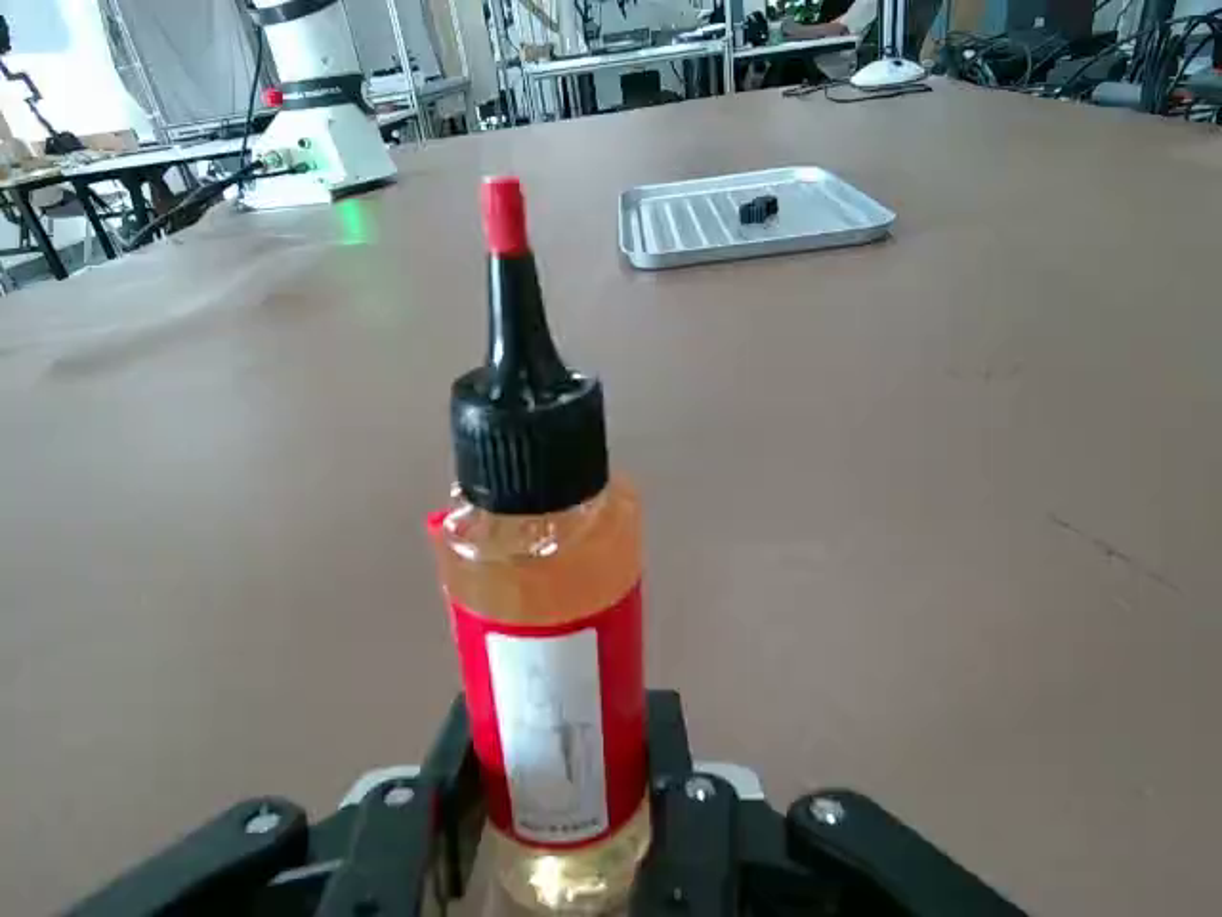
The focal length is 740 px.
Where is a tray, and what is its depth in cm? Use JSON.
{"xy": [676, 224], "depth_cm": 62.3}
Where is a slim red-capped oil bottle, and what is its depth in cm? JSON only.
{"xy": [537, 535], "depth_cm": 10.4}
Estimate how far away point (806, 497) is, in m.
0.26
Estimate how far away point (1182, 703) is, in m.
0.17
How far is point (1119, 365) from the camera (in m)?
0.32
